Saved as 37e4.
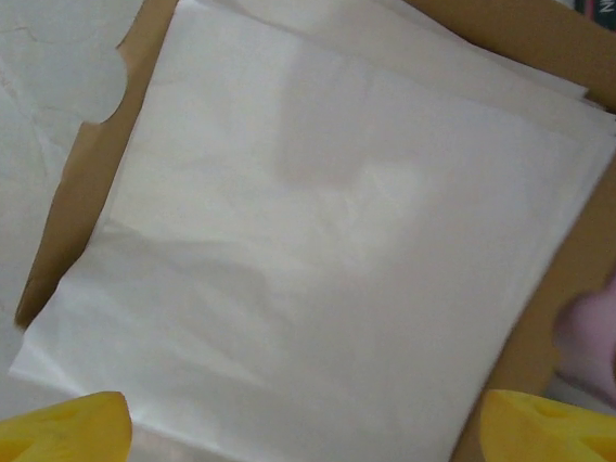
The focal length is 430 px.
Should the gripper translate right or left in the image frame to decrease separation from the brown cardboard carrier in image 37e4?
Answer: right
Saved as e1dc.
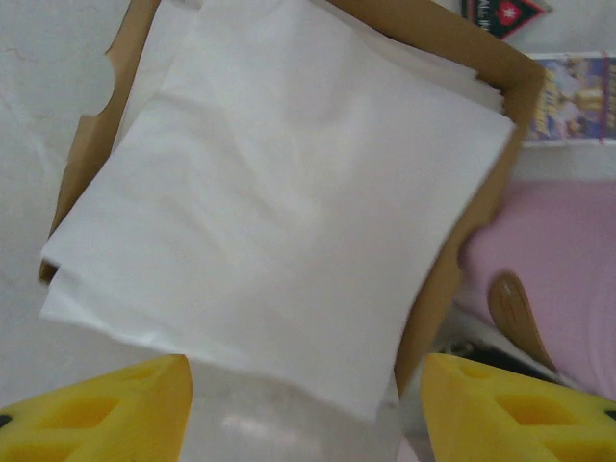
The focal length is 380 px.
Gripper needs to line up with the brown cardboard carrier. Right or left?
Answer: right
